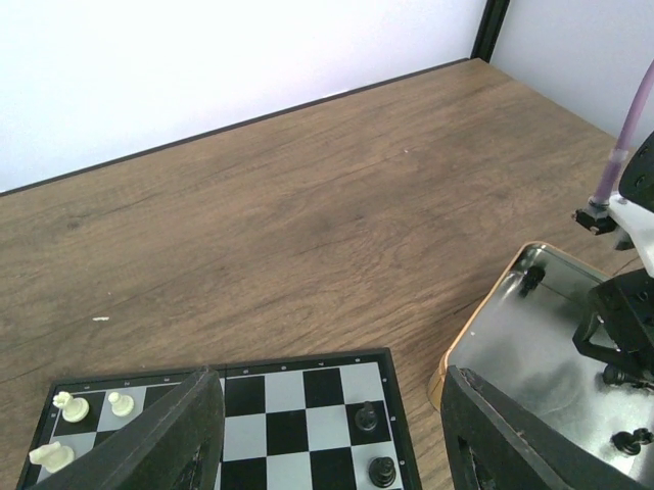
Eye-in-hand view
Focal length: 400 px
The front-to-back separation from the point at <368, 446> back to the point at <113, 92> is 204 millimeters.
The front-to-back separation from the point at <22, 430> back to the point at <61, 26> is 116 millimeters.
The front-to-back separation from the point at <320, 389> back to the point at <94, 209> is 149 millimeters.
